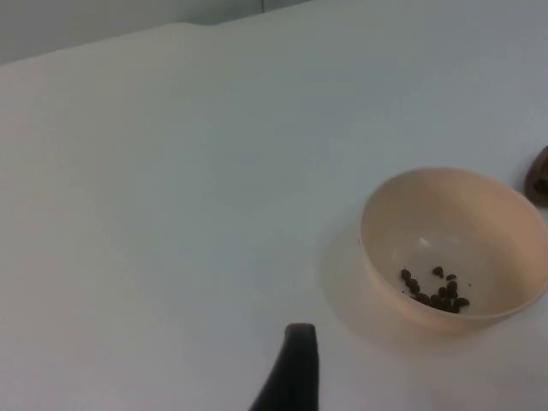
(1) Which has the lower depth value, the spot at column 157, row 387 or the bowl at pixel column 445, row 214?
[A] the spot at column 157, row 387
[B] the bowl at pixel column 445, row 214
Solution: A
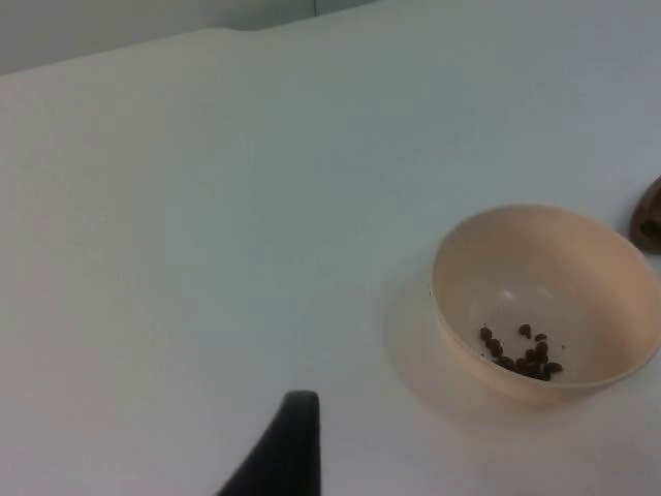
(2) Which has the lower depth value, the spot at column 255, row 197 or the bowl at pixel column 537, row 264?
[A] the spot at column 255, row 197
[B] the bowl at pixel column 537, row 264
Solution: B
